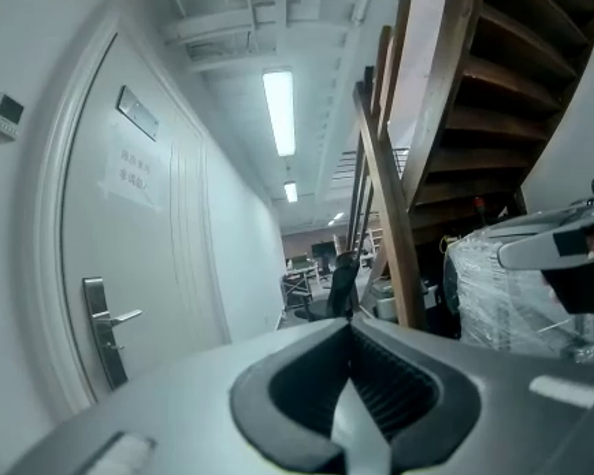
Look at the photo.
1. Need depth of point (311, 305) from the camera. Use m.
2.07 m
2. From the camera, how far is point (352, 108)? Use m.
1.56 m
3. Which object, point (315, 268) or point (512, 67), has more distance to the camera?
point (315, 268)
